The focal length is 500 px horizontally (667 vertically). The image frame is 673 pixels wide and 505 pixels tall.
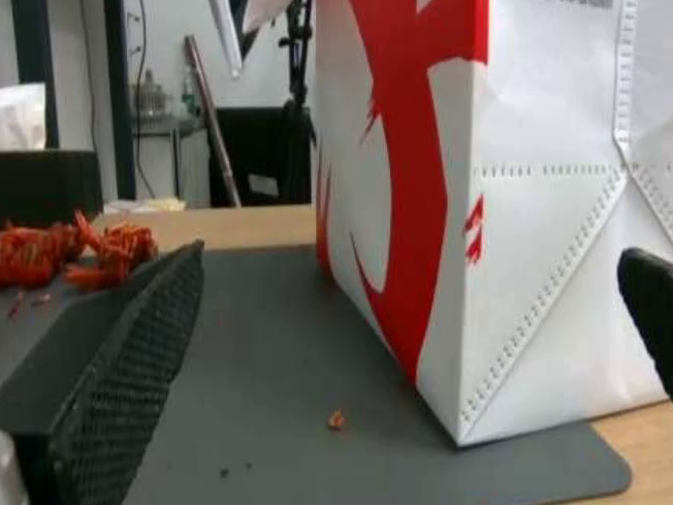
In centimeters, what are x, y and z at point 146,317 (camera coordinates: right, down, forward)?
(-3.5, 0.9, 9.5)

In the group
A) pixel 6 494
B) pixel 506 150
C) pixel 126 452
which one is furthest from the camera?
pixel 506 150

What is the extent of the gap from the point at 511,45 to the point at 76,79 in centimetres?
104.9

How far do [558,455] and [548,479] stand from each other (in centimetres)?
1.6

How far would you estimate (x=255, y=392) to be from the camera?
280mm

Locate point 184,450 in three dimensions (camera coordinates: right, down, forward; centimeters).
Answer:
(-7.1, 7.0, 23.9)

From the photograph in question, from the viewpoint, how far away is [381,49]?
0.851 feet

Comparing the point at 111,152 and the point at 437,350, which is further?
the point at 111,152

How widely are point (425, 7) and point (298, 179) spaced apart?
6.734 ft

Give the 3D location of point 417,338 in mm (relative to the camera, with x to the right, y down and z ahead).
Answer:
(40, 32, 245)

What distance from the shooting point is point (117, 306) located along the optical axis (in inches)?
3.72

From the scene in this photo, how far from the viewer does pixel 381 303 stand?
287mm

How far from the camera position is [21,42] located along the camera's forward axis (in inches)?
32.67

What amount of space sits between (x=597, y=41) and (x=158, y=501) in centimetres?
23.6

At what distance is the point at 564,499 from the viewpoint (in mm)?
187

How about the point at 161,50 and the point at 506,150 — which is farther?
the point at 161,50

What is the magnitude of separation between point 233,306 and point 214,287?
0.06 m

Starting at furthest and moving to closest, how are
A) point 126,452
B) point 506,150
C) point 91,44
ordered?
point 91,44, point 506,150, point 126,452

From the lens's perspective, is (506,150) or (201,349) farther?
(201,349)

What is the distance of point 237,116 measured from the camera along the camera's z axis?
253.9cm

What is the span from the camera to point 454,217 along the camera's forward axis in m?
0.21

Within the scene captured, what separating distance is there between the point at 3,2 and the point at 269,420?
2.949ft

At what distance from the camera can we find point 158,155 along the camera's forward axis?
1.65 metres
